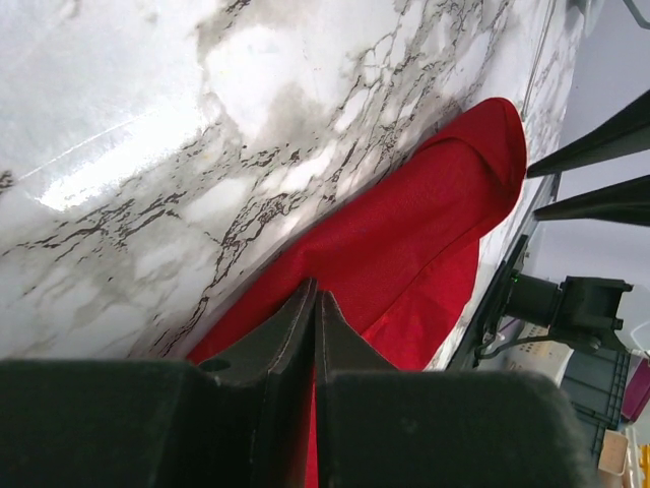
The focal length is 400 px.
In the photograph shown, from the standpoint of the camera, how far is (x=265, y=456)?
0.061m

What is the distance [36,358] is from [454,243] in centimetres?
22.6

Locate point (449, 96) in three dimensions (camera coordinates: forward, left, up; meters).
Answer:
(0.221, -0.068, 0.085)

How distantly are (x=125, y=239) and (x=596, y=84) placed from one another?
0.721 meters

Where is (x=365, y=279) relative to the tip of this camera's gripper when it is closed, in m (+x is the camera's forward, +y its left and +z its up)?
(0.033, -0.023, 0.005)

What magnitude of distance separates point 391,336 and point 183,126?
18.3 cm

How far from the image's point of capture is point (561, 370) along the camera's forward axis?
0.762m

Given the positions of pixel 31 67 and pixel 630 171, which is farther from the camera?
pixel 630 171

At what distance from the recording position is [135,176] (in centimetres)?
8.7

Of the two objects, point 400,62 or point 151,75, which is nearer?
point 151,75

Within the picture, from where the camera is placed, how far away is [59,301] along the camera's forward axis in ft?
0.267

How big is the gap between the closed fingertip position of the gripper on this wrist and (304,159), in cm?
5.1

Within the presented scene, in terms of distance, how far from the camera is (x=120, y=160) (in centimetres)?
8.4

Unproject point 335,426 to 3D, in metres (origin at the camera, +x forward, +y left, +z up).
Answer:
(0.031, -0.001, -0.014)

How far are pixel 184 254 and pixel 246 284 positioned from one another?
0.027 m

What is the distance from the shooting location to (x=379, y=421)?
0.100 ft

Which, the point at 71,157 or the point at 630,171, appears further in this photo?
the point at 630,171

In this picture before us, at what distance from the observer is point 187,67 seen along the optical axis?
9.0 centimetres

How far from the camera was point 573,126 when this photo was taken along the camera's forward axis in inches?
25.40

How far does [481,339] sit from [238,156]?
48.0 centimetres

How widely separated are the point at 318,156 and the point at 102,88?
0.243 ft

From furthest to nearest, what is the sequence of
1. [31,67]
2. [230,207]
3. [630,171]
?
[630,171]
[230,207]
[31,67]

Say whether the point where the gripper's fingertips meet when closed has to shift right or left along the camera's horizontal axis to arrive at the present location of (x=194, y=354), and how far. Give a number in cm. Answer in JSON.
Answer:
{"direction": "left", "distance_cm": 3.2}

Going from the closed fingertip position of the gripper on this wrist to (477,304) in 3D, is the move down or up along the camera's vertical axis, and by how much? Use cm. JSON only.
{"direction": "down", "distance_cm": 4.6}

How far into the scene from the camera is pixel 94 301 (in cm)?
8.7

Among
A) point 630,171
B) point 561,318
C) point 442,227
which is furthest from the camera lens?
point 630,171

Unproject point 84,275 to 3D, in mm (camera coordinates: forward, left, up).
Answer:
(84, 52, -6)
